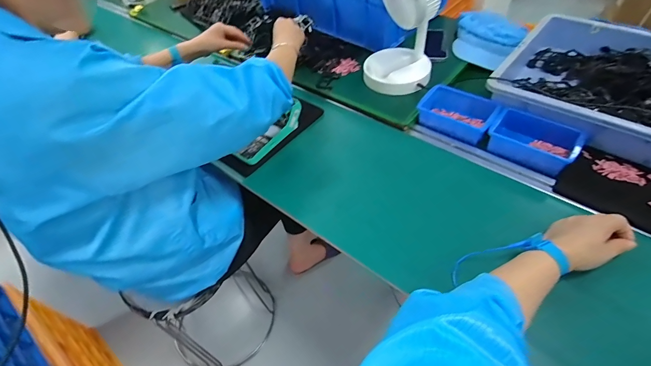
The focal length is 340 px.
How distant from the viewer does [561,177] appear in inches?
22.34

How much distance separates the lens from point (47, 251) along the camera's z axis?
53.0 cm

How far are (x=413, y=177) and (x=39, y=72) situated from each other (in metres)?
0.583

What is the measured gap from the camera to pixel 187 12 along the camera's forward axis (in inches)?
46.24

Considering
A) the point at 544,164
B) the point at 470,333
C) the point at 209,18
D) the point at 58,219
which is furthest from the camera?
the point at 209,18

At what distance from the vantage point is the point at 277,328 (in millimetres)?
1127

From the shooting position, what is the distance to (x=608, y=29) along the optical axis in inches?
25.85

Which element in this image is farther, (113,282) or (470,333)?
(113,282)

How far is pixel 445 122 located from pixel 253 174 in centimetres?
40.5

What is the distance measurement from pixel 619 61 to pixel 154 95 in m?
0.834

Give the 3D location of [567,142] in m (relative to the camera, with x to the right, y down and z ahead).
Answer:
(0.441, -0.073, 0.611)

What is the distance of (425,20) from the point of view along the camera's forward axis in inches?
28.13

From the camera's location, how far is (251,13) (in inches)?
43.10

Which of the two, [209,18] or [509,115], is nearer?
[509,115]

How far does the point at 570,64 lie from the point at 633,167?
0.295 meters

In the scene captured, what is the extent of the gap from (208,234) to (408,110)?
1.664 feet

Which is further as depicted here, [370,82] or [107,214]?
[370,82]

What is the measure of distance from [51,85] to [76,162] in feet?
0.343

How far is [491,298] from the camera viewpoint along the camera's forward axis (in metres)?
0.365

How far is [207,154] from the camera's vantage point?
557 mm

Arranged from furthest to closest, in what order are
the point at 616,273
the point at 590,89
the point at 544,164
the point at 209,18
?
the point at 209,18
the point at 590,89
the point at 544,164
the point at 616,273

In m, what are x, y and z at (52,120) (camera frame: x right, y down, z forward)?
(-0.338, -0.077, 0.415)

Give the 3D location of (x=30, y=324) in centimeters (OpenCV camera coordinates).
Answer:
(-77.4, 37.2, 88.0)
